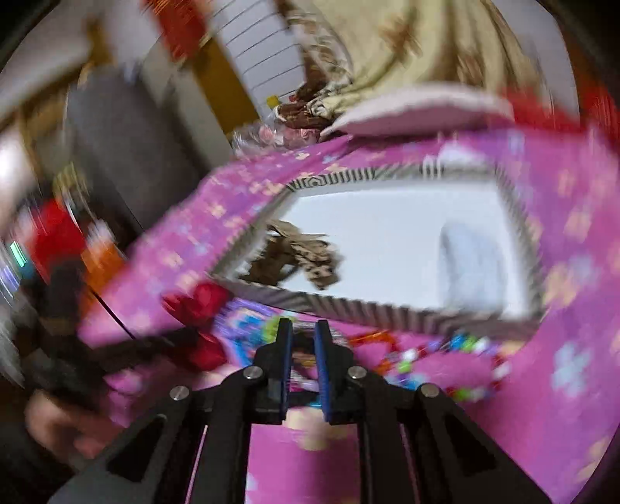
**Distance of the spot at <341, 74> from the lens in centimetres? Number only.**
74.9

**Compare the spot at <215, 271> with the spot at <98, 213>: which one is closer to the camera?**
spot at <215, 271>

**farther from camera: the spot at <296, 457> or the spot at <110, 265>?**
spot at <110, 265>

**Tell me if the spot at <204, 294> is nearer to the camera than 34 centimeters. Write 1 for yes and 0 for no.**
1

